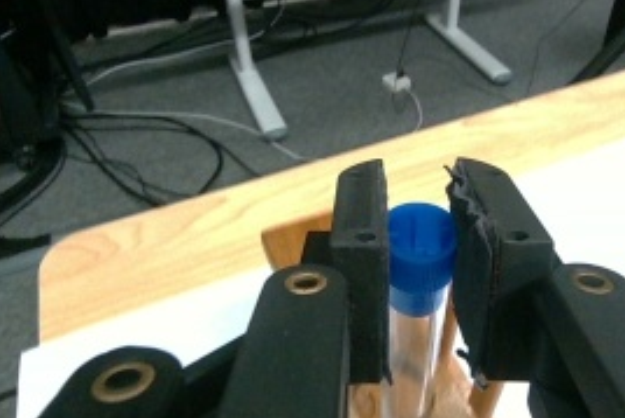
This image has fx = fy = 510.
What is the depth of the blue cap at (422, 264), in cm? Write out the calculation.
Actual size ≈ 2.1 cm
Edge pixels: (421, 203), (424, 313)
Size in the image = √((424 - 421)² + (313 - 203)²) = 110 px
Depth = focal length × actual size / size in the image = 510 × 2.1 / 110 = 9.7 cm
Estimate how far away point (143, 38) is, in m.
1.849
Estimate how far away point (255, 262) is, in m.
0.311
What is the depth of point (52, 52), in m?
1.314
